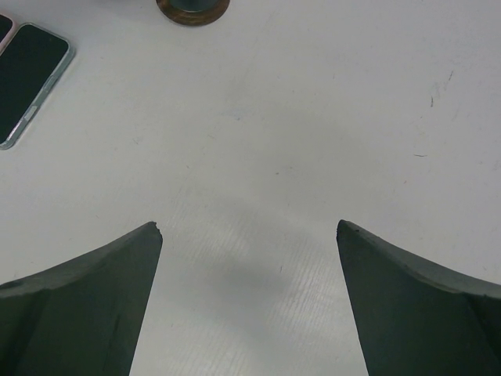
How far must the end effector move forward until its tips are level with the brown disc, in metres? 0.316 m
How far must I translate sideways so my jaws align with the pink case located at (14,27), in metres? Left: 0.287 m
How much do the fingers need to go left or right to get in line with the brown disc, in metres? Left: 0.073 m
